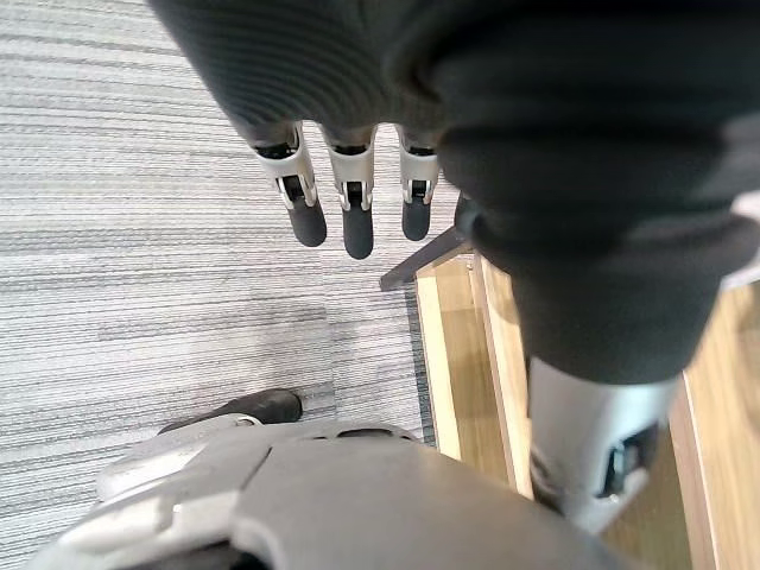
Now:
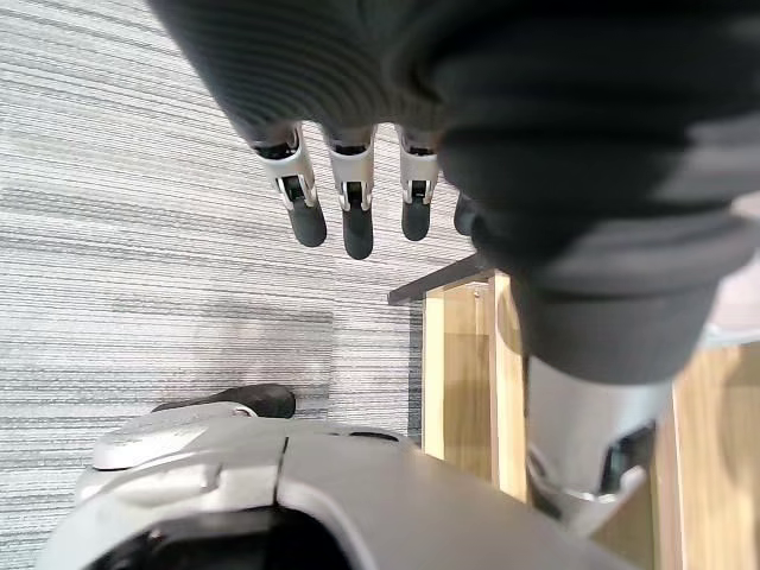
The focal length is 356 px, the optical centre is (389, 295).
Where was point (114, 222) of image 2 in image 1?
[83, 250]
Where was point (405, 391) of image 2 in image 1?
[412, 375]
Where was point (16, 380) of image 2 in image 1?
[16, 424]
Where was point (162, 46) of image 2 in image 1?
[100, 58]
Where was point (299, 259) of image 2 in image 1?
[280, 258]
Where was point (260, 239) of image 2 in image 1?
[237, 243]
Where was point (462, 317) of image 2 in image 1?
[458, 293]
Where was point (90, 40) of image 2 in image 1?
[27, 65]
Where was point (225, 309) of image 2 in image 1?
[213, 321]
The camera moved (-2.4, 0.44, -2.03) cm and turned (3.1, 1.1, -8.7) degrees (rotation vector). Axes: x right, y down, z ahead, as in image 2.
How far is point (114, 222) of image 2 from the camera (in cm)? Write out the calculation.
Same point in image 1: (83, 250)
Lens distortion: small
Corrected for the turn = (83, 250) rotated by (-3.1, -1.1, 8.7) degrees = (83, 222)
Parallax in x = 83 - 114 = -31 px
Pixels from centre = 83 - 389 = -306 px
Depth = (focal length * move right - pixels from centre * move ahead) / parallax = (356 * (-2.4) - (-306) * (-2.03)) / (-31) = (-854.4 - 621.18) / (-31) = -1475.58 / (-31) = 47.6 cm
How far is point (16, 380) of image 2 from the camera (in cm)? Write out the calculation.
Same point in image 1: (16, 424)
Lens distortion: small
Corrected for the turn = (16, 424) rotated by (-3.1, -1.1, 8.7) degrees = (-23, 388)
Parallax in x = -23 - 16 = -39 px
Pixels from centre = -23 - 389 = -412 px
Depth = (focal length * move right - pixels from centre * move ahead) / parallax = (356 * (-2.4) - (-412) * (-2.03)) / (-39) = (-854.4 - 836.36) / (-39) = -1690.76 / (-39) = 43.4 cm
